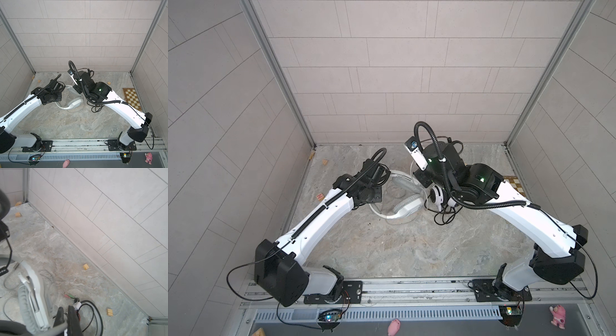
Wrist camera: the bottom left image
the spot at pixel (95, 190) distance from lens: 48.0 centimeters
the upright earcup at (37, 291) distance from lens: 16.7 centimeters
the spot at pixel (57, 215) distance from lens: 64.2 centimeters
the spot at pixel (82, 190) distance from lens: 50.1 centimeters
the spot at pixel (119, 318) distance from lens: 56.4 centimeters
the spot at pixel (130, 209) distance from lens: 46.3 centimeters
